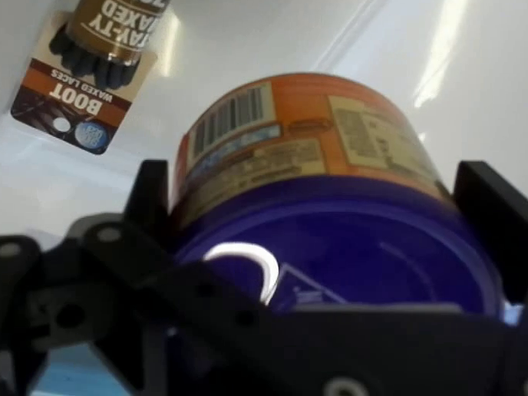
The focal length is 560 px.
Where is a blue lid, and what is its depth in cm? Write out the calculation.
Pixel: (333, 201)
Edges: (182, 240), (479, 247)
Size in the image = √((479 − 182)² + (247 − 240)²) = 297 px
True size ≈ 6.9 cm
Depth = focal length × true size ÷ size in the image = 560 × 6.9 ÷ 297 = 13.0 cm
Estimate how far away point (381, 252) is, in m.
0.151
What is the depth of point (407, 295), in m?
0.151
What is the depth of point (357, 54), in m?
0.272
